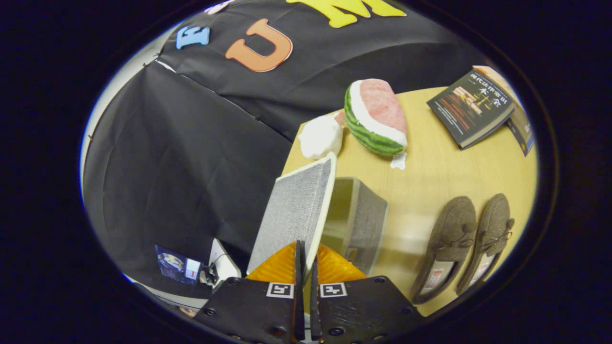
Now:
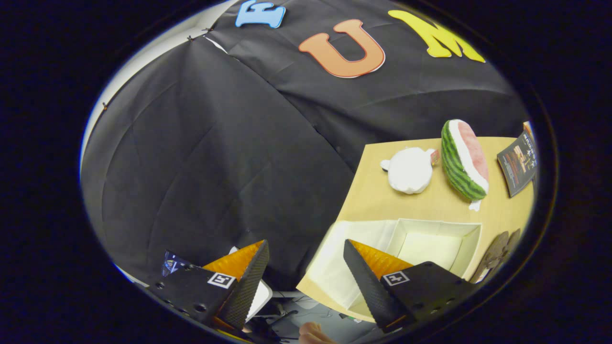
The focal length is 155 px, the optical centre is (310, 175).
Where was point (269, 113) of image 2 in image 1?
[216, 115]
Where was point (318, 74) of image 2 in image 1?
[245, 73]
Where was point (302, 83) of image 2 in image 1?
[236, 84]
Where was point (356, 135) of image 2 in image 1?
[298, 118]
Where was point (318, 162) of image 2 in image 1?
[267, 149]
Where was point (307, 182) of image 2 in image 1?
[261, 169]
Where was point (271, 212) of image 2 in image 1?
[236, 200]
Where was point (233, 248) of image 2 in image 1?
[214, 240]
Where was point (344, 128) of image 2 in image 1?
[281, 114]
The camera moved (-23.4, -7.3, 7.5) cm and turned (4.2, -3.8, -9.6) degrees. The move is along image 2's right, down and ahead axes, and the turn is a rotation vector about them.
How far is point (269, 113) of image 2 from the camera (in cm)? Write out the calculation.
In image 1: (216, 115)
Lens distortion: too large to triangulate
Depth ≈ 73.6 cm
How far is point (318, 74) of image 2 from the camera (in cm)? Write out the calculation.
In image 1: (245, 73)
Lens distortion: too large to triangulate
Depth ≈ 56.4 cm
